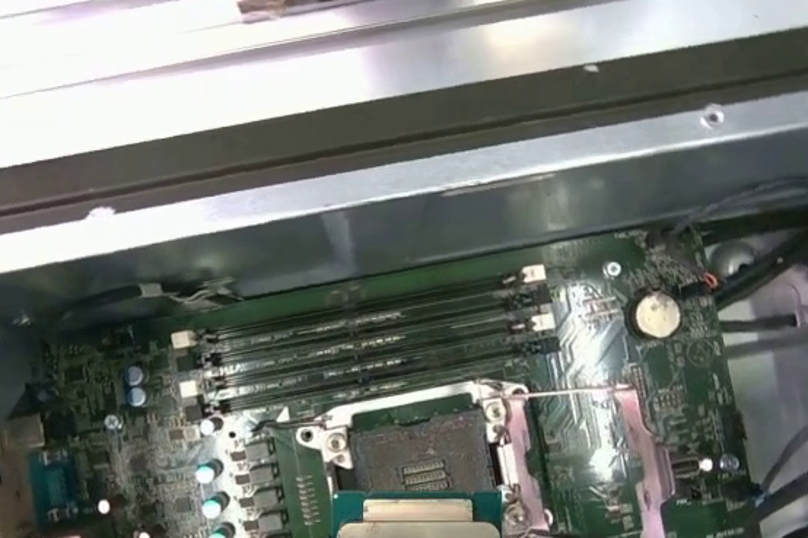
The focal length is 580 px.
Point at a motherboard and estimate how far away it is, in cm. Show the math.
Location: (554, 373)
Edge pixels: (35, 519), (739, 427)
Size in pixels = sqrt((739 - 35)^2 + (519 - 427)^2) = 710 px
True size ≈ 30.6 cm
Depth = focal length * true size / size in pixels = 580 * 30.6 / 710 = 25.0 cm
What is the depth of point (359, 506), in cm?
15.2
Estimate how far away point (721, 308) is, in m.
0.271
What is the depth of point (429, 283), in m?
0.256
